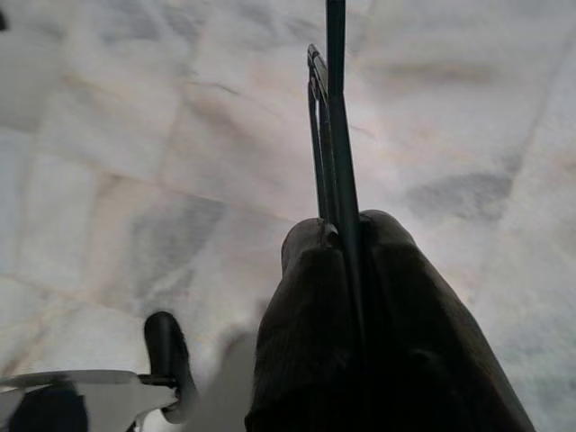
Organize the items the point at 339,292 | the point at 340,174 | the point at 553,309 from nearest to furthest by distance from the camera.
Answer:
the point at 339,292
the point at 340,174
the point at 553,309

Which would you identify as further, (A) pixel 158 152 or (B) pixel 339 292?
(A) pixel 158 152

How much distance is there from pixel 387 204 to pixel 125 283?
499 millimetres

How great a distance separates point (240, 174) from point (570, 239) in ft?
1.875

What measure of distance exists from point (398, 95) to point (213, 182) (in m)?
0.363

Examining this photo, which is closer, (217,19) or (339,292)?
(339,292)

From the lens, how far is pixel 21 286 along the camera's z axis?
70.1 cm

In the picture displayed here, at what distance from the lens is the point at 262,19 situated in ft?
2.182

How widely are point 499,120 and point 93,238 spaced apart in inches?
30.17

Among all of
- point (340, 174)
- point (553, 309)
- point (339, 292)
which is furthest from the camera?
point (553, 309)

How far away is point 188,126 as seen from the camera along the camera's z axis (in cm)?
67.5

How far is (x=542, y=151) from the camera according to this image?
613 mm

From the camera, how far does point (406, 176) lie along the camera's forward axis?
0.630 meters

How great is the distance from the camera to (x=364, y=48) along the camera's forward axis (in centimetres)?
64.4

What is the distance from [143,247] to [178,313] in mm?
138

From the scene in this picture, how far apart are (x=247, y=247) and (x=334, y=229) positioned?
1.895 feet

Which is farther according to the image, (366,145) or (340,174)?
(366,145)

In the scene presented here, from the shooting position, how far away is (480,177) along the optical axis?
619 mm

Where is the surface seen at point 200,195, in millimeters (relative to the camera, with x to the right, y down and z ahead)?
(-160, -29, 666)

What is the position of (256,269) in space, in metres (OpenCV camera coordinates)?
(-0.056, 0.103, 0.648)

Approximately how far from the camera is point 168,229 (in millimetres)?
670

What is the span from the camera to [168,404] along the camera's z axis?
1.939 ft

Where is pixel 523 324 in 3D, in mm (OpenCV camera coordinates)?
(393, 188, 601)
